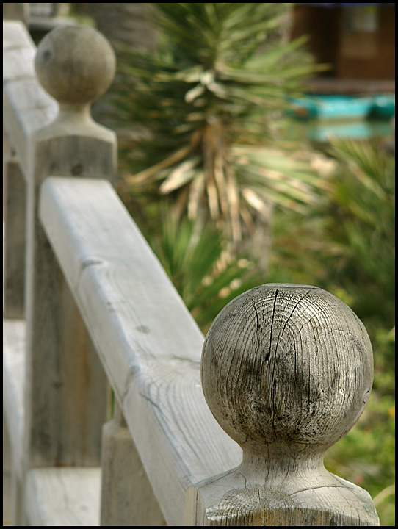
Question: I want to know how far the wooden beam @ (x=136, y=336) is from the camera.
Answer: Approximately 95.3 centimeters

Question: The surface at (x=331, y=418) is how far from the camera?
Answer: Approximately 68.3 centimeters

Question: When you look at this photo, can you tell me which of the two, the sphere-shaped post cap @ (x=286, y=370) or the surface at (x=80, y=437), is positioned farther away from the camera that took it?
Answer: The surface at (x=80, y=437)

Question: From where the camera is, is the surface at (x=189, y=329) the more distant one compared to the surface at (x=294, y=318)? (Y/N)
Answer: Y

